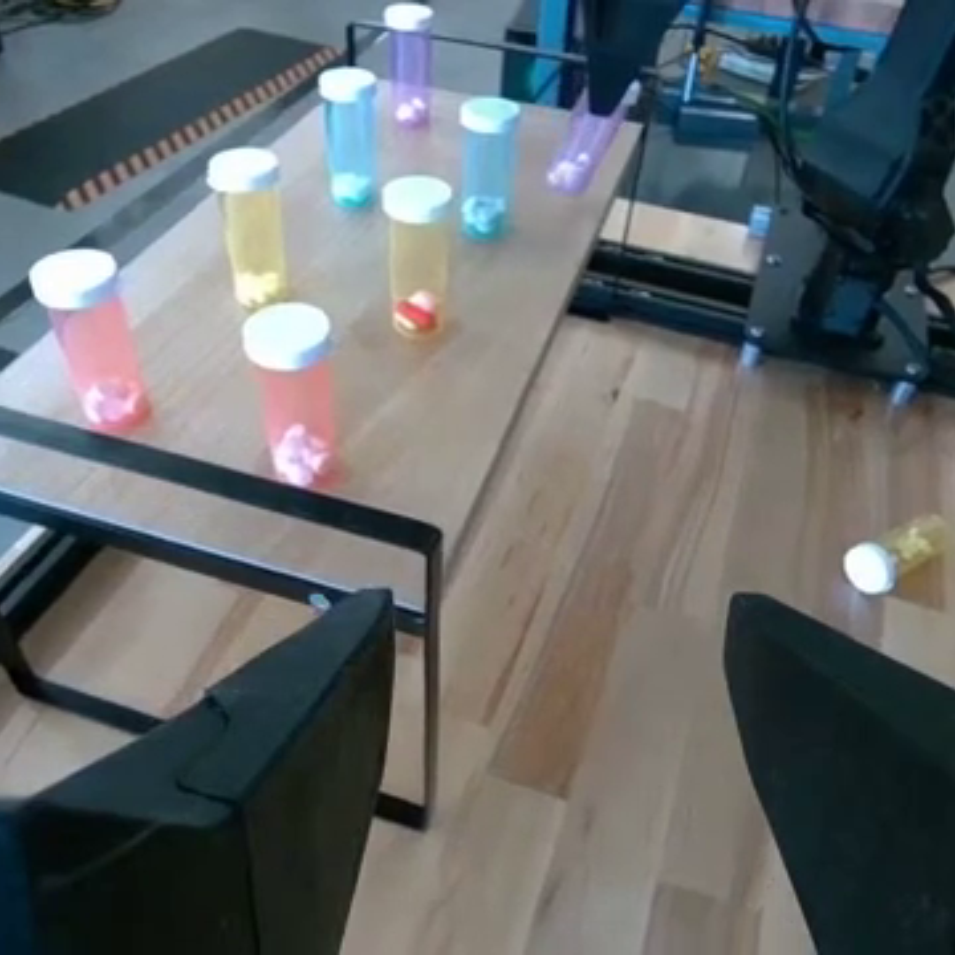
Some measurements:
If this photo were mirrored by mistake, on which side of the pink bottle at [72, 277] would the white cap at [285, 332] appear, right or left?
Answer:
Left
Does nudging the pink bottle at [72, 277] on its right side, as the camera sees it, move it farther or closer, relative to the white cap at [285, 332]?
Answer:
Farther
